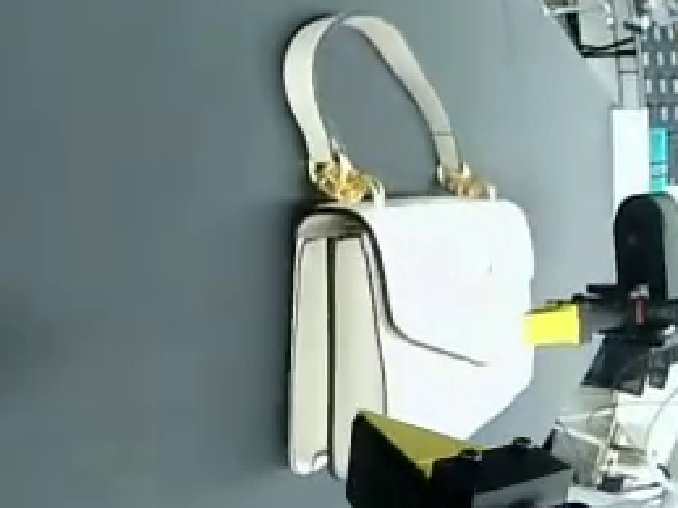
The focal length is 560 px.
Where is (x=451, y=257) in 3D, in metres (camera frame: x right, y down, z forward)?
(0.062, 0.002, 0.297)

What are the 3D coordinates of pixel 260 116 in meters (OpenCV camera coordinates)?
(-0.034, -0.062, 0.243)

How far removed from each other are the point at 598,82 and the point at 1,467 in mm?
1369

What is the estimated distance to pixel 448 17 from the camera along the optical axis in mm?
415

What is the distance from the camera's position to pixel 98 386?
0.608 ft

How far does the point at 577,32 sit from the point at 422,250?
222.53 inches

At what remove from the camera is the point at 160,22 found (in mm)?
192

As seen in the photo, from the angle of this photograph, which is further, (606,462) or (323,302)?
(606,462)

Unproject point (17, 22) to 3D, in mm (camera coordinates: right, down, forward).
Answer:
(-99, -76, 145)

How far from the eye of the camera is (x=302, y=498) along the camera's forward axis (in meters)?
0.306

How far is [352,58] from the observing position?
30.1 cm

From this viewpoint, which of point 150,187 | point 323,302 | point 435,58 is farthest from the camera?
point 435,58

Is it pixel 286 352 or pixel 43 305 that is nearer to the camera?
pixel 43 305

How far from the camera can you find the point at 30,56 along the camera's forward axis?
0.493 feet

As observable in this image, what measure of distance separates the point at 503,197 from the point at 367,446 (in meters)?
0.463

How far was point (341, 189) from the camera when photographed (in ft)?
0.888

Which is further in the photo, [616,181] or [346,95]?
[616,181]

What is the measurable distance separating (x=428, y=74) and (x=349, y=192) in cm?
15.8

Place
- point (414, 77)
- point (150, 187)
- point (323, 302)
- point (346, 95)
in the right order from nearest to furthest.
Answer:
1. point (150, 187)
2. point (323, 302)
3. point (346, 95)
4. point (414, 77)

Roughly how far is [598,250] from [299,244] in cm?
111.9

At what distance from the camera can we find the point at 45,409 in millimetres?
168

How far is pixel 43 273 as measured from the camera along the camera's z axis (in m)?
0.163

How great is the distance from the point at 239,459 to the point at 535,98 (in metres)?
0.562
